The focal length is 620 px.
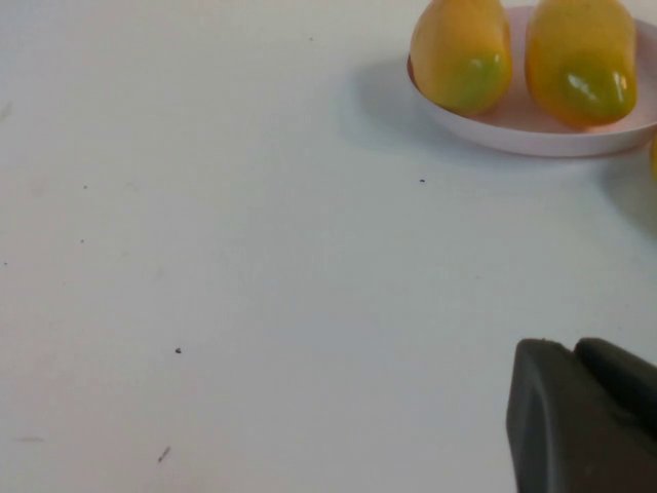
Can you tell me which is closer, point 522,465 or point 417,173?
point 522,465

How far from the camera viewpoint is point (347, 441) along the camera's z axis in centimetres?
24.3

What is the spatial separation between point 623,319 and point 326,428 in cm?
14.0

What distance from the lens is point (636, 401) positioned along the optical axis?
0.090 metres

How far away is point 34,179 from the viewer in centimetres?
39.5

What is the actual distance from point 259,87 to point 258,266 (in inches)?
7.70

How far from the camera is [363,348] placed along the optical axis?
0.275 metres

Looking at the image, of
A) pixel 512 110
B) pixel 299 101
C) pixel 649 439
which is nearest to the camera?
pixel 649 439

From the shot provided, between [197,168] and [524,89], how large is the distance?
8.56 inches

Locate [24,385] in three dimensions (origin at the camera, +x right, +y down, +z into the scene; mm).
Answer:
(-131, 55, 275)

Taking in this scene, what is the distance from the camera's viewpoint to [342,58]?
19.36 inches

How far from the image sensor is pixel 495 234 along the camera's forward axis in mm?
324

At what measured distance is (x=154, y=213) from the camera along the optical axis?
0.360 m

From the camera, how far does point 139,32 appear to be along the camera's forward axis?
0.558 meters

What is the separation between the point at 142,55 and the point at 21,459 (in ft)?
1.216

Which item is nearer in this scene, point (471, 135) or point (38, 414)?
point (38, 414)

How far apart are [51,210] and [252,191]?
0.118 meters

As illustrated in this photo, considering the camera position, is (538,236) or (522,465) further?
(538,236)

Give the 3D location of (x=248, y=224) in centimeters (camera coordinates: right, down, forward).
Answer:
(-4.2, -2.0, 34.6)

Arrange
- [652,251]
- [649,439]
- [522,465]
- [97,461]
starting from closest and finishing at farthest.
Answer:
1. [649,439]
2. [522,465]
3. [97,461]
4. [652,251]

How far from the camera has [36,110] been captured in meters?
0.462

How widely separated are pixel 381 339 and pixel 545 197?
13.6 centimetres

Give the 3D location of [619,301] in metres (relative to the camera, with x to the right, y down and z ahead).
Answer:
(0.134, 0.019, 0.285)
